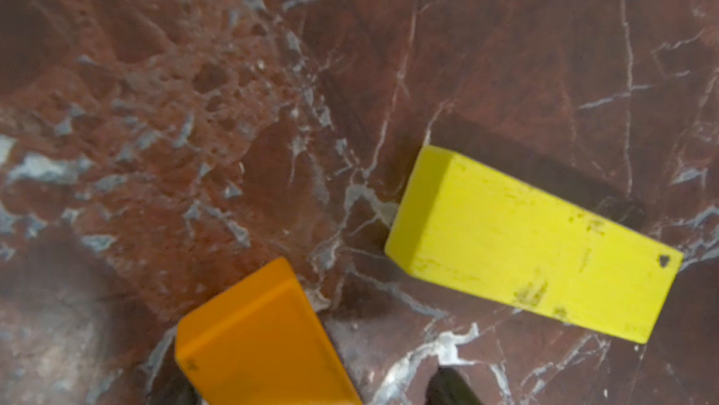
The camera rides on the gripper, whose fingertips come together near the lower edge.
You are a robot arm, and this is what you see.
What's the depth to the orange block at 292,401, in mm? About 86 millimetres.
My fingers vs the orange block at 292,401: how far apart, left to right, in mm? Something like 5 millimetres left.
